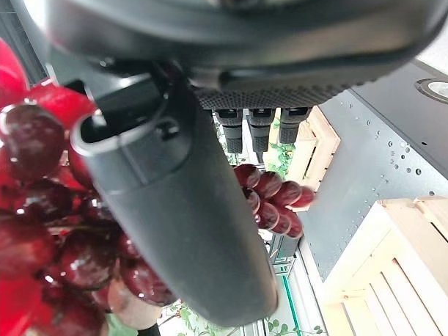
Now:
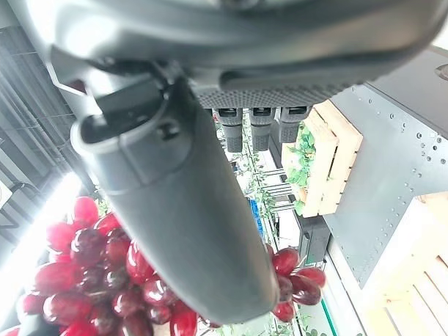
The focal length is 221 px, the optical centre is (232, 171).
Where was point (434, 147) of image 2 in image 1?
[402, 156]
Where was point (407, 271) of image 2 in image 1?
[364, 270]
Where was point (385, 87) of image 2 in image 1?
[366, 94]
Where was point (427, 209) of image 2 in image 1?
[386, 213]
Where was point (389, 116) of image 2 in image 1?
[366, 122]
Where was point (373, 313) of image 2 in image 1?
[330, 307]
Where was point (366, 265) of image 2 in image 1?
[330, 262]
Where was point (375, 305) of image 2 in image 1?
[333, 300]
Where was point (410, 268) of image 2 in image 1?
[367, 268]
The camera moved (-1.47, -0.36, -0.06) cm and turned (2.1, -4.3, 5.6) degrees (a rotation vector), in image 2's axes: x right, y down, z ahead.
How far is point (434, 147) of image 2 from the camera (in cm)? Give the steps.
Same point in image 1: (402, 156)
Lens distortion: small
Corrected for the turn = (402, 156) rotated by (-2.1, 4.3, -5.6) degrees = (427, 145)
Disparity in x = 427 - 434 = -7 px, too small to triangulate
Estimated depth ≈ 41.8 cm
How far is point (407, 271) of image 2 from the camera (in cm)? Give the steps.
Same point in image 1: (364, 270)
Lens distortion: small
Corrected for the turn = (364, 270) rotated by (-2.1, 4.3, -5.6) degrees = (400, 270)
Disparity in x = 400 - 407 = -7 px, too small to triangulate
Estimated depth ≈ 44.9 cm
